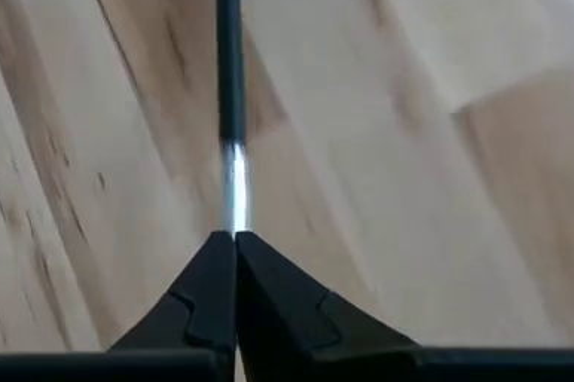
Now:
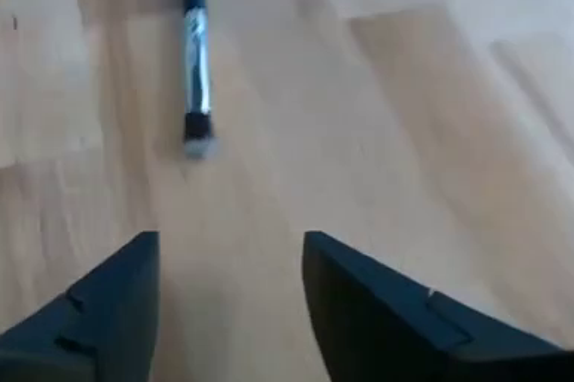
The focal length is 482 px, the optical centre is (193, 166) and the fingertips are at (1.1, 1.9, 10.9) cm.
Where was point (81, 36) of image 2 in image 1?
[170, 188]
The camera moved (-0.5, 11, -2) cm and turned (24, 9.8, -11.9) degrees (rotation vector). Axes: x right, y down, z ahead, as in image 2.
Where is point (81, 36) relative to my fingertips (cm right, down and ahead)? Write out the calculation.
In image 1: (170, 188)
Lens distortion: small
Corrected for the turn = (170, 188) rotated by (-24, -9.8, 11.9) degrees = (50, 394)
Parallax in y = 394 - 36 = 358 px
Pixels from centre = 394 - 166 = 228 px
Depth = (focal length * move down - pixels from centre * move ahead) / parallax = (482 * 11 - 228 * (-2)) / 358 = (5302 - (-456)) / 358 = 5758 / 358 = 16.1 cm
Right of the camera = (x - centre x) * depth / focal length = (81 - 193) * 16.1 / 482 = -3.7 cm
Down from the camera = (y - centre y) * depth / focal length = (36 - 166) * 16.1 / 482 = -4.3 cm
Offset = (right, down, depth) - fingertips = (-3.7, -4.3, 16.1) - (1.1, 1.9, 10.9) = (-4.8, -6.2, 5.2) cm
Between the fingers? no
